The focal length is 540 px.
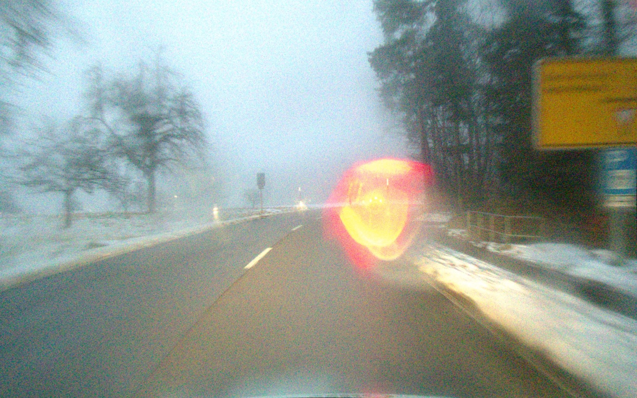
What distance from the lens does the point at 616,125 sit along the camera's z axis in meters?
10.6

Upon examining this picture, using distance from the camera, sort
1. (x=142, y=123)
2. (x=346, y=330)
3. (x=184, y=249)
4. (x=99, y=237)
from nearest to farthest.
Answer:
(x=346, y=330) < (x=184, y=249) < (x=99, y=237) < (x=142, y=123)

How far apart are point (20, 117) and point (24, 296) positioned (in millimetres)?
6482

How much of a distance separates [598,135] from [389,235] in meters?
9.66

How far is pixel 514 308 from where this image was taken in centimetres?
699

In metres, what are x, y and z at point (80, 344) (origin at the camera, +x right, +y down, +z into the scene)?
(-2.52, 1.47, 5.55)

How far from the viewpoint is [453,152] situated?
123ft

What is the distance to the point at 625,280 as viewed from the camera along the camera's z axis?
1002 cm

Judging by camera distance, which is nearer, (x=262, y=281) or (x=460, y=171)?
(x=262, y=281)

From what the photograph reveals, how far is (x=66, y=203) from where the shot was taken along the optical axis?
25.7 metres

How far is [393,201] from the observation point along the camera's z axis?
2609 cm

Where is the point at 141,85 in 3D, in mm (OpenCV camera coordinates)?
(-12252, -7062, 35988)

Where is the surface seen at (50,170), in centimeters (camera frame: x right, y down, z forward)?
(-1347, -116, 2636)

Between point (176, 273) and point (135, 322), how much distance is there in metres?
4.16

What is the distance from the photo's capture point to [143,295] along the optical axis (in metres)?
8.26

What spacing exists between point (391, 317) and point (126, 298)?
155 inches

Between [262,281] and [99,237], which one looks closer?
[262,281]

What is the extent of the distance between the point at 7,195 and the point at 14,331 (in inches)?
292

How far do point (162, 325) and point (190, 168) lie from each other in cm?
3410

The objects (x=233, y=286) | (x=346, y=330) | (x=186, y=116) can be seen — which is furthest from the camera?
(x=186, y=116)

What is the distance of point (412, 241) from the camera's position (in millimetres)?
16072

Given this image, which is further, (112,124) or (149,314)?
(112,124)

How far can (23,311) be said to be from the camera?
713 cm
